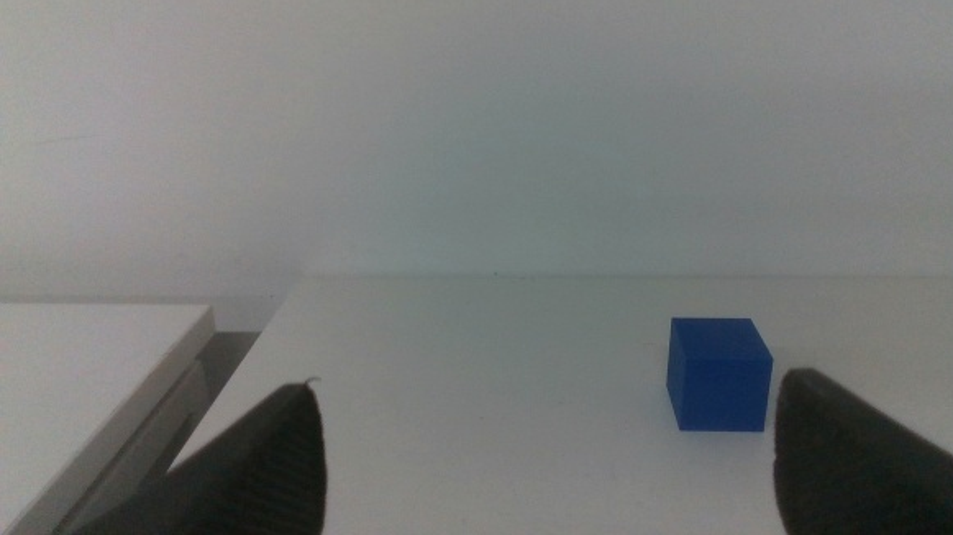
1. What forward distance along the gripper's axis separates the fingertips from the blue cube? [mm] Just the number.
277
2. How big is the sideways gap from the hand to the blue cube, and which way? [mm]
right by 109
